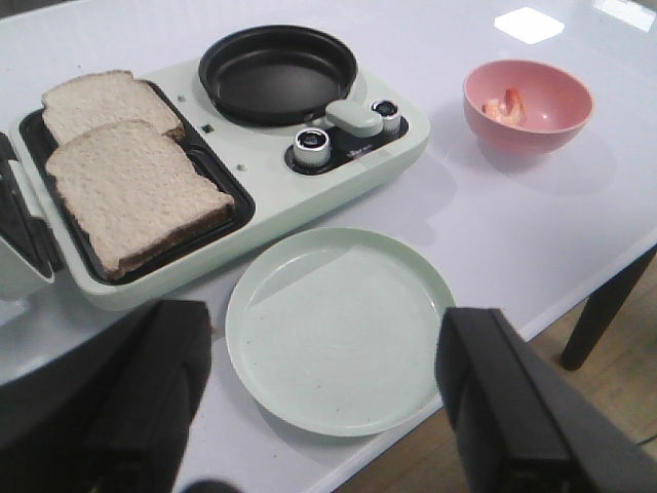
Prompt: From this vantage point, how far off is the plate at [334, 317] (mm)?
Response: roughly 414 mm

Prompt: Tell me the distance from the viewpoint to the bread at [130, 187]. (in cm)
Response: roughly 40.6 cm

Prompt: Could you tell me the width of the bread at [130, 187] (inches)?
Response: roughly 3.9 in

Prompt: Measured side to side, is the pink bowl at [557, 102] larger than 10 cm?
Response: yes

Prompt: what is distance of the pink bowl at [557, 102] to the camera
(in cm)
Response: roughly 56.9 cm

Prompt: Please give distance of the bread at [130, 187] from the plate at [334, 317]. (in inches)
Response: roughly 7.7 in

